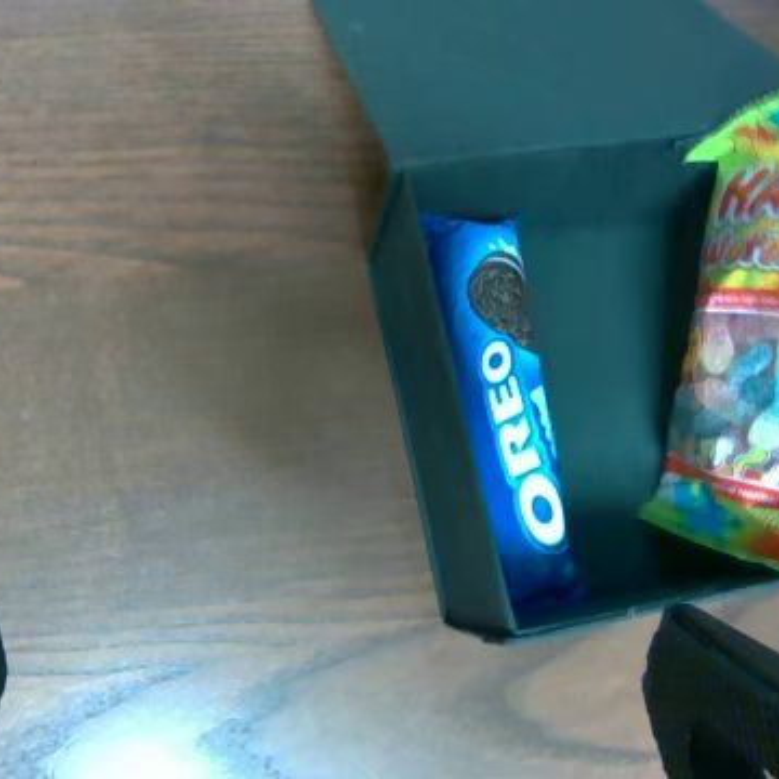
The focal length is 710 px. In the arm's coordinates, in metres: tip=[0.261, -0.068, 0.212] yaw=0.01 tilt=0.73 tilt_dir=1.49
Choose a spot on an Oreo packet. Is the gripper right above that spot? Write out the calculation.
Oreo packet: pixel (474, 247)
Where the gripper would land: (272, 602)
Error right in the image ≈ 0.084 m
Error up in the image ≈ 0.151 m
Image right, in the arm's axes = (cos(yaw), sin(yaw)) = (cos(0.01), sin(0.01)) = (1.000, 0.010)
Image up, in the arm's axes = (-sin(yaw), cos(yaw)) = (-0.010, 1.000)
Move = error right · image right + error up · image up = 0.084 · (1.000, 0.010) + 0.151 · (-0.010, 1.000) = (0.082, 0.152) m
Goal = tip + move = (0.261, -0.068) + (0.082, 0.152) = (0.343, 0.084) m
Length of the move = √(0.082² + 0.152²) = 0.173 m
Lined up (within 0.02 m)? 0.173 ≥ 0.02, so no
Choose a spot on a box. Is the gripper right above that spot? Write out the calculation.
Box: pixel (542, 100)
Where the gripper would land: (272, 602)
Error right in the image ≈ 0.113 m
Error up in the image ≈ 0.219 m
Image right, in the arm's axes = (cos(yaw), sin(yaw)) = (cos(0.01), sin(0.01)) = (1.000, 0.010)
Image up, in the arm's axes = (-sin(yaw), cos(yaw)) = (-0.010, 1.000)
Move = error right · image right + error up · image up = 0.113 · (1.000, 0.010) + 0.219 · (-0.010, 1.000) = (0.111, 0.220) m
Goal = tip + move = (0.261, -0.068) + (0.111, 0.220) = (0.372, 0.152) m
Length of the move = √(0.111² + 0.220²) = 0.246 m
Lined up (within 0.02 m)? 0.246 ≥ 0.02, so no
